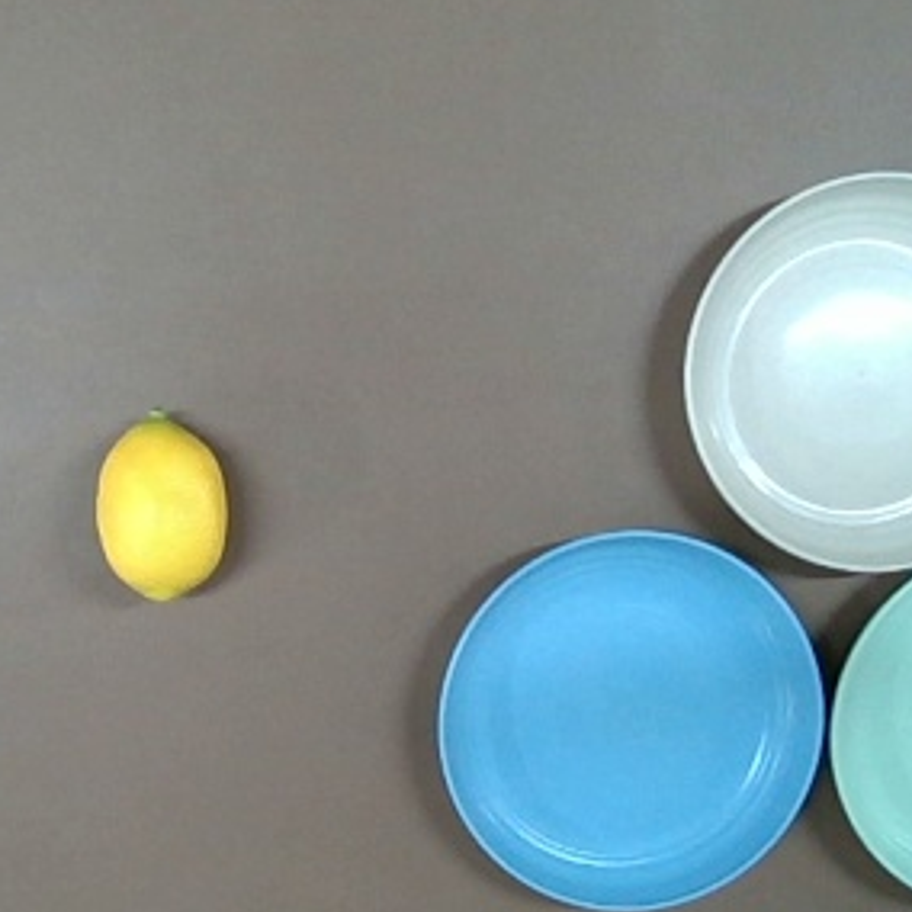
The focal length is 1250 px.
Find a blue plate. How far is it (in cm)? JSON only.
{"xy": [634, 688], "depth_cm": 64.8}
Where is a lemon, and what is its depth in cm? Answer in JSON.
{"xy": [162, 505], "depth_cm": 58.4}
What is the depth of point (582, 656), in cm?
64.7
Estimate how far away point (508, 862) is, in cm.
64.4
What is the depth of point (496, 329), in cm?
63.5
